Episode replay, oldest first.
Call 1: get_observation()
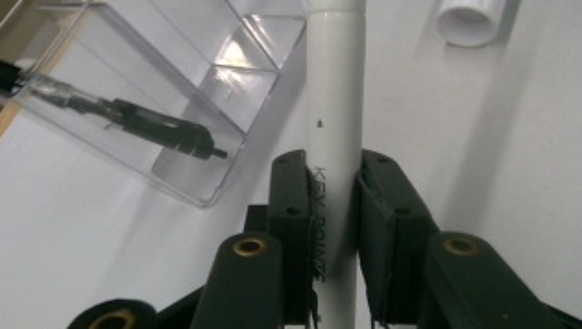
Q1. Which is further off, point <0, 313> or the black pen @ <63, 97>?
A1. It's point <0, 313>.

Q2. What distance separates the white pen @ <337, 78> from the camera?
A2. Its depth is about 8.8 cm.

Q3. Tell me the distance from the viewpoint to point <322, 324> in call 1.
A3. Its depth is about 9.6 cm.

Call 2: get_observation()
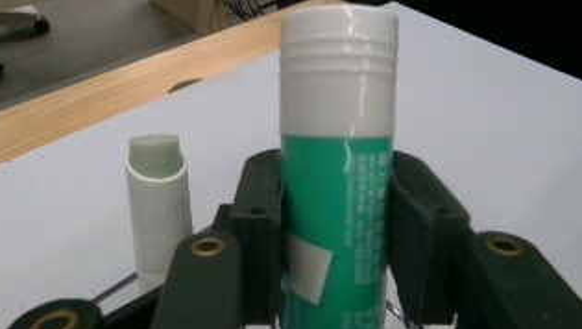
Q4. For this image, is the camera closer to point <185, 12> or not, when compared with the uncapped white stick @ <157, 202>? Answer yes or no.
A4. no

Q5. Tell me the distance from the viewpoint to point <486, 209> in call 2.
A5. Close to 24.1 cm.

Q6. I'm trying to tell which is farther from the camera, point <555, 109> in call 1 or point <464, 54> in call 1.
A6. That's point <464, 54> in call 1.

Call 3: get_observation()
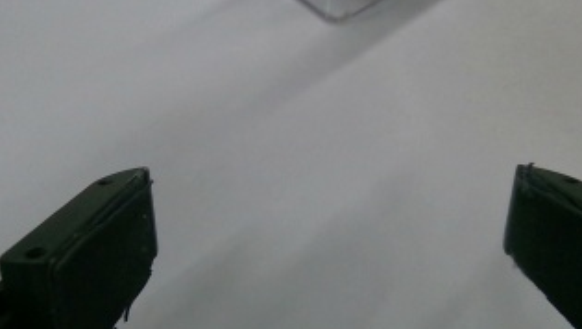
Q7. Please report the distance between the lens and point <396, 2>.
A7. Estimated at 20.0 cm.

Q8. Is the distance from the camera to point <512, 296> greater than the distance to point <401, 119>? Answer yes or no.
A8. no

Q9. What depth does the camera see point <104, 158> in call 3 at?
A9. Point <104, 158> in call 3 sits about 14.7 cm away.

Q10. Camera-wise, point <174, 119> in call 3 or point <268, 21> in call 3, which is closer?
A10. Looks like point <174, 119> in call 3.

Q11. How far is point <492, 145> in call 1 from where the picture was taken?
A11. Around 15.4 cm.

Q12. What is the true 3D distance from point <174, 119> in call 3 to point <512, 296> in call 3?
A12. My estimate is 13.2 cm.

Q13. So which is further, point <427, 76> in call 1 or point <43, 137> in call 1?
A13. Point <43, 137> in call 1 is more distant.

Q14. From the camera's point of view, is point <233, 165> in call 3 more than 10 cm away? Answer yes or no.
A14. yes

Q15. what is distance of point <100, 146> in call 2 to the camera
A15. 27.4 cm.

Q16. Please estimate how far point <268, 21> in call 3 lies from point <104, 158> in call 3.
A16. 9.8 cm or so.

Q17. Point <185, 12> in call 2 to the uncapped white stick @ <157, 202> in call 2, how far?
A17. roughly 182.9 cm

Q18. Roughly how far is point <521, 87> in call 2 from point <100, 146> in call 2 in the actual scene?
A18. Estimated: 33.5 cm.

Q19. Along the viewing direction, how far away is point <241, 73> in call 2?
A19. 34.4 cm from the camera.

